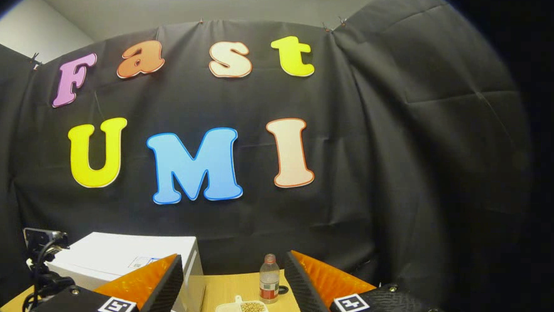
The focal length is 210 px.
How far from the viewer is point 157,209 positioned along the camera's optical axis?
0.642 metres

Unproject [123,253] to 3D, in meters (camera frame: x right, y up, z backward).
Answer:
(-0.405, -0.303, -0.364)

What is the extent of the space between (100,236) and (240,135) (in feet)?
2.270

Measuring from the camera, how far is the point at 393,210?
0.684m

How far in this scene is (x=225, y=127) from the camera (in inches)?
29.47

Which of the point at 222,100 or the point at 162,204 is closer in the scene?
the point at 162,204

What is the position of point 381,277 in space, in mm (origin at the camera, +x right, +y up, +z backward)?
(526, -587, -661)

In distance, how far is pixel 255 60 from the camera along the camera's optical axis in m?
0.813

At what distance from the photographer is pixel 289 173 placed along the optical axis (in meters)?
0.796

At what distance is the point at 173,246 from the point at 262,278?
28.4cm

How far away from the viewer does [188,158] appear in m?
0.696

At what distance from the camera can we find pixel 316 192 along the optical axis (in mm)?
814

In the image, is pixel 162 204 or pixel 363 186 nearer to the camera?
pixel 162 204

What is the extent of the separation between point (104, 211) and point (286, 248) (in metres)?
0.787

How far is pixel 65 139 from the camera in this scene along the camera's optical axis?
0.490 m

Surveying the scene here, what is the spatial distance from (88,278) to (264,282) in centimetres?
48.1

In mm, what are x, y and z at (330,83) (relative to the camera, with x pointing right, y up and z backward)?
(269, 390, -883)

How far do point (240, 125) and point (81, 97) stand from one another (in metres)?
0.756

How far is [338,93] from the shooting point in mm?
875

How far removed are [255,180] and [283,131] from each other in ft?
0.809
